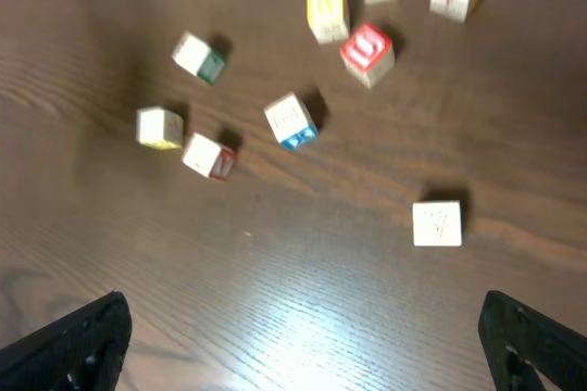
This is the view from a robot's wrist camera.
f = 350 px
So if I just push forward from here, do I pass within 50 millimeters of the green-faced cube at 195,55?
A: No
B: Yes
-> A
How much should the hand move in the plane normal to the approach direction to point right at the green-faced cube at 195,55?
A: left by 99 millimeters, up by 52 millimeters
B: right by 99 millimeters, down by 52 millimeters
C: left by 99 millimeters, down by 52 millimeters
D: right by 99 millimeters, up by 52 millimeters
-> A
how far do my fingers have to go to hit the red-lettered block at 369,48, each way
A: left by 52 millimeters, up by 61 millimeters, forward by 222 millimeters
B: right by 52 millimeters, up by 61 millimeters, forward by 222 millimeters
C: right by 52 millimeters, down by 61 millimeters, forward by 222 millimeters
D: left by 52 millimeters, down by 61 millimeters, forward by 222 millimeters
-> B
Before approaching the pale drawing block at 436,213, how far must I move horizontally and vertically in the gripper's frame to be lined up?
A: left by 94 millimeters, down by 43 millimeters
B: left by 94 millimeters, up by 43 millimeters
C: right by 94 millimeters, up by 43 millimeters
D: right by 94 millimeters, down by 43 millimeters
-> D
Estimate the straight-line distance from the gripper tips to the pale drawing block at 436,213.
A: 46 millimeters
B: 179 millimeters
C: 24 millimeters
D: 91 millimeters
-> B
